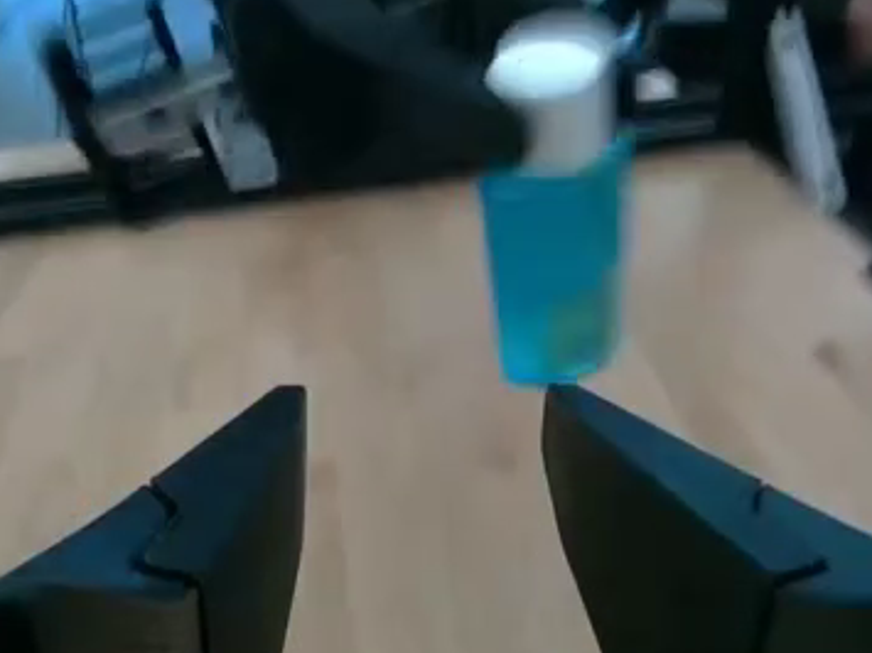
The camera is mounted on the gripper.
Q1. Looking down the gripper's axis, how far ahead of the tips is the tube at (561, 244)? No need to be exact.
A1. About 0.07 m along the axis.

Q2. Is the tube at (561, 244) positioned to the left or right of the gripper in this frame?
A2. Going by the photo, right.

